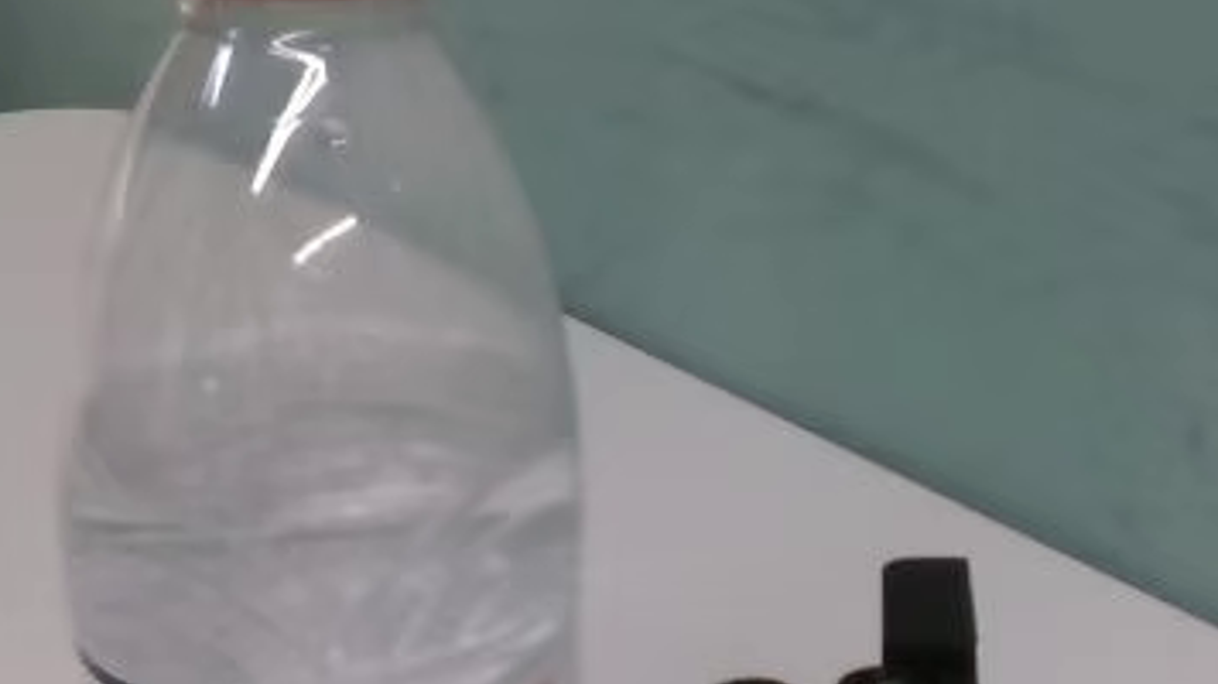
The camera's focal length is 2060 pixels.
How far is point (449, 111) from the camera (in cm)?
24.9
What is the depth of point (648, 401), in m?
0.654
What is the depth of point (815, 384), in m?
0.636
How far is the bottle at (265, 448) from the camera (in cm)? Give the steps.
True size: about 6.0 cm
Edges: (70, 448), (576, 448)
Apparent size = 576 - 70 = 506 px
Depth = focal length * true size / apparent size = 2060 * 6.0 / 506 = 24.4 cm
